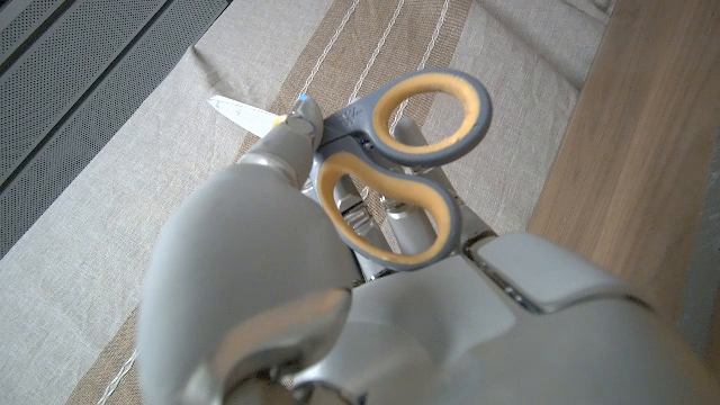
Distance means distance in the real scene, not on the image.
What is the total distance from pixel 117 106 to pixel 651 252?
163.9 centimetres

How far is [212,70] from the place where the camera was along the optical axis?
0.57m

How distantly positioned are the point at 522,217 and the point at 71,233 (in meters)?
0.85

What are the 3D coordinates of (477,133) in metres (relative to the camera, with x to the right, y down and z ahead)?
(0.049, -0.028, 0.101)

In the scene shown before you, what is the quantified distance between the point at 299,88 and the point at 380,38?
0.710 ft

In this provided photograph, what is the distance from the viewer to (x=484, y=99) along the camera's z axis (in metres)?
0.10

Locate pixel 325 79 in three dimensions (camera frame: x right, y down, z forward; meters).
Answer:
(-0.064, -0.263, 0.557)

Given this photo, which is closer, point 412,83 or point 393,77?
point 412,83

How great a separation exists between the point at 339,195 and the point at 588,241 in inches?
12.97

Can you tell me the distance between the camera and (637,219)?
0.785ft

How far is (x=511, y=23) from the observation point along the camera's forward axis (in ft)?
1.89

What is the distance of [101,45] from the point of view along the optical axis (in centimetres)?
98.5

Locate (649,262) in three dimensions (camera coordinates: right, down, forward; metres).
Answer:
(0.247, 0.042, 0.210)

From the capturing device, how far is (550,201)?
407 millimetres

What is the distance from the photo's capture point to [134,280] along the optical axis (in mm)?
454

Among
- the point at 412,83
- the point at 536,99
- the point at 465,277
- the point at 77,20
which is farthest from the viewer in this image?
the point at 77,20

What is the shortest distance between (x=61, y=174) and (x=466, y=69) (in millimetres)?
1548

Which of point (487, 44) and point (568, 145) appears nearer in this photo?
point (568, 145)

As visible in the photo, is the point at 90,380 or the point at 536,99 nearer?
the point at 90,380

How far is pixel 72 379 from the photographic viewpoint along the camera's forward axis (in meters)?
0.41

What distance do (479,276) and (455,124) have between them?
505 mm

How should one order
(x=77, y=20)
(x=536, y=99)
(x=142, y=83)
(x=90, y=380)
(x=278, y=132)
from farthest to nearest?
(x=142, y=83)
(x=77, y=20)
(x=536, y=99)
(x=90, y=380)
(x=278, y=132)

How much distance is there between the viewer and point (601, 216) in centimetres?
28.6
